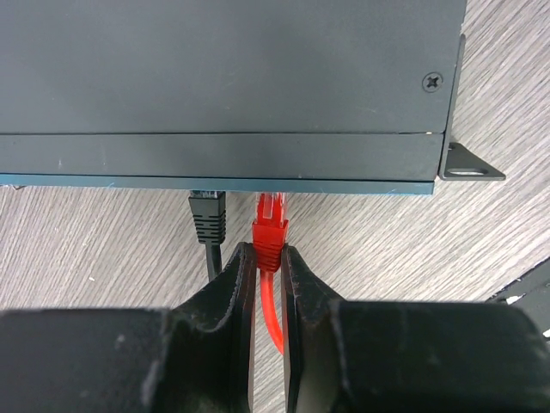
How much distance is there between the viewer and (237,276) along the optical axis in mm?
99

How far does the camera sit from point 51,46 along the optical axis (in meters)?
0.11

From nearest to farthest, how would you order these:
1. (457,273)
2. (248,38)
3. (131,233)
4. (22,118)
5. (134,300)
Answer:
(248,38) → (22,118) → (457,273) → (131,233) → (134,300)

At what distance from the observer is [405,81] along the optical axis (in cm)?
9.6

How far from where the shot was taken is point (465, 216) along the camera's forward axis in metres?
0.15

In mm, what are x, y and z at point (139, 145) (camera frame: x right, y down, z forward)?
(-48, -22, 118)

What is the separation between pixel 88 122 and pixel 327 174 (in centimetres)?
8.5

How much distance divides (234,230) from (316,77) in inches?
3.82

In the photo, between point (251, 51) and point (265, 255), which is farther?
point (265, 255)

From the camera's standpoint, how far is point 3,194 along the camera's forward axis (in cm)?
19.0

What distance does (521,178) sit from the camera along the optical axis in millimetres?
143

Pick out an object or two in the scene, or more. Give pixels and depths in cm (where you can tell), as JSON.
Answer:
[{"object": "flat dark-grey box", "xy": [233, 69], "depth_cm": 10.3}, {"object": "red cable plug", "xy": [271, 225]}, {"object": "black plug", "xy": [208, 215], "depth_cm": 13.8}]

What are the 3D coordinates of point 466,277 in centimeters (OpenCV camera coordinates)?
(9.5, 3.4, 16.6)

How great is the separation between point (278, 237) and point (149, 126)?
6.5cm

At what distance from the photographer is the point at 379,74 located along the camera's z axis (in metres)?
0.10

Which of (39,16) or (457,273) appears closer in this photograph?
(39,16)

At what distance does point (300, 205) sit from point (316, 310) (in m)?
0.09

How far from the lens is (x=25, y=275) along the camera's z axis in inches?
8.46
